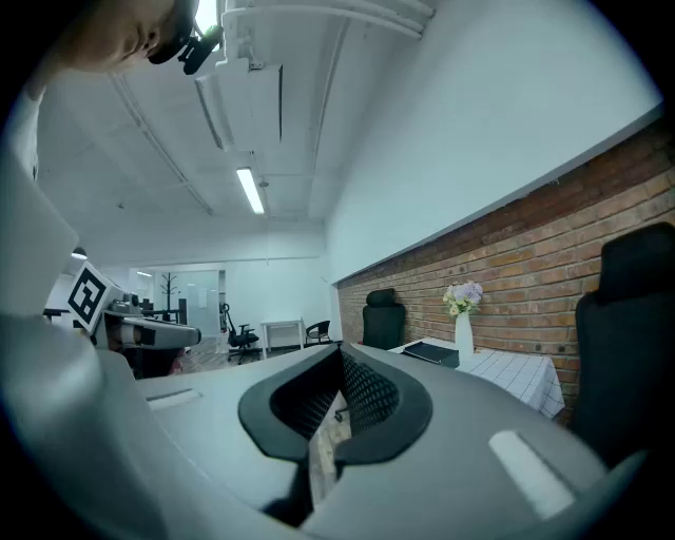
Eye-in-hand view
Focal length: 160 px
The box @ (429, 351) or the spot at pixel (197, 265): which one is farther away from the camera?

the spot at pixel (197, 265)

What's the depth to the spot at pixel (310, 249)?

3.73 m

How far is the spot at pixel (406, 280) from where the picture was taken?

1.28 m

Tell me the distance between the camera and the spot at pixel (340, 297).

3.41 m

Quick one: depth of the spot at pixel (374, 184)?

1.43 m

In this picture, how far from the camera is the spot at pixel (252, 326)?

3.11 m

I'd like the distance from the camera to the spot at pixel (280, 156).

2.13 m

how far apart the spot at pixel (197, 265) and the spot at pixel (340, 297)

3.88 m

